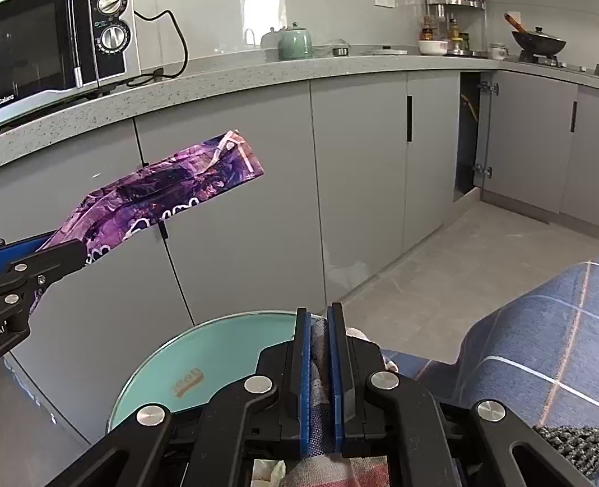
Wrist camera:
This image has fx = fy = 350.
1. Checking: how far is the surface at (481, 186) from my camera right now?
That's 170.0 centimeters.
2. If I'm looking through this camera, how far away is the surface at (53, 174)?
It's 44.4 centimeters away.
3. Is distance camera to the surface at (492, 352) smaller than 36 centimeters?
Yes
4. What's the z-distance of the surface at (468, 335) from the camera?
37.8 centimeters from the camera.
